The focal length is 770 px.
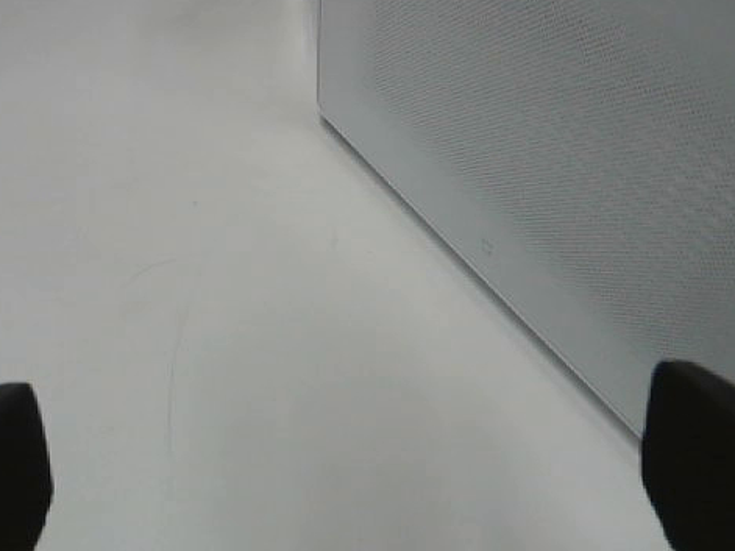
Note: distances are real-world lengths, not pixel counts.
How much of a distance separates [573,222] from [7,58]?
442mm

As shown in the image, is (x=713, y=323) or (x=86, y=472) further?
(x=86, y=472)

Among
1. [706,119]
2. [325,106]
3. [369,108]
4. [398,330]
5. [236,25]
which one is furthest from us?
[236,25]

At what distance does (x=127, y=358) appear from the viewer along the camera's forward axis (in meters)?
0.412

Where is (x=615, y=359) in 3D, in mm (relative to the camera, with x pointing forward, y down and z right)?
(383, 41, 121)

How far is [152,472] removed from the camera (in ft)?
1.223

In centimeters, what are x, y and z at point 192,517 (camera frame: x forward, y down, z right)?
(36.0, 11.2, -8.1)

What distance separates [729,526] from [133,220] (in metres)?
0.425

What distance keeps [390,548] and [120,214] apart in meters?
0.261

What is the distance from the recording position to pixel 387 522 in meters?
0.365

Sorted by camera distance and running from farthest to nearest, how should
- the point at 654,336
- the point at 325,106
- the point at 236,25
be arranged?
the point at 236,25, the point at 325,106, the point at 654,336

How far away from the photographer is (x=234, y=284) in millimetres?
448

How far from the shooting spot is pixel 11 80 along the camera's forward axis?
1.820ft

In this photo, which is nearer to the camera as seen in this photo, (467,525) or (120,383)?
(467,525)

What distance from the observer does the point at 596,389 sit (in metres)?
0.410

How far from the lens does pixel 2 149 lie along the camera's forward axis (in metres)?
0.509

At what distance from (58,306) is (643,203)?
1.020 ft

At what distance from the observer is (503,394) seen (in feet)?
1.353

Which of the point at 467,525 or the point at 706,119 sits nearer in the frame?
the point at 706,119

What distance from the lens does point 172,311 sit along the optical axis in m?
0.434

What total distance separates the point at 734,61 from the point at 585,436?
0.206 m

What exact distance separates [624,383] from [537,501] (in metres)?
0.072

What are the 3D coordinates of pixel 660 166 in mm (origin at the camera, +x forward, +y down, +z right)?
(308, -43, 116)
